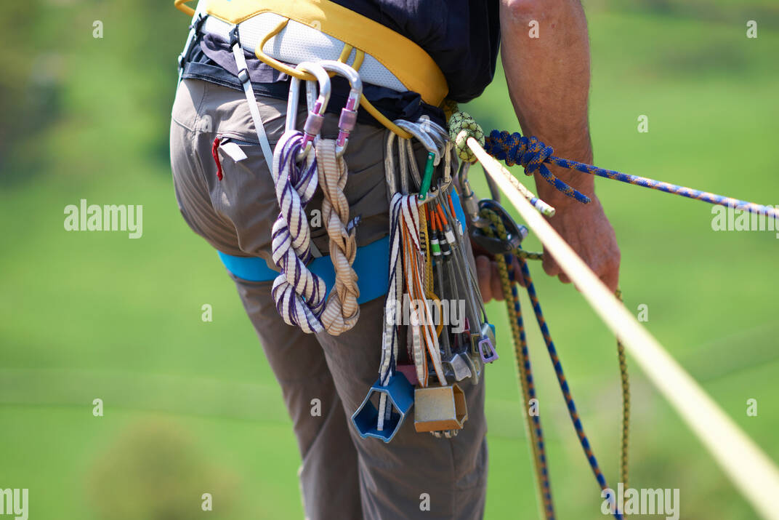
Can you estimate how long the silver carabiner at 350,104 is, in meters? Leave out the unit.
0.10
Find the distance between the yellow braided rope at 535,447 and the camera. In meters, please. Leave out the unit.
1.71
Please report the distance between the lens and the silver carabiner at 350,104. In meters, please. Leave out the unit.
1.39
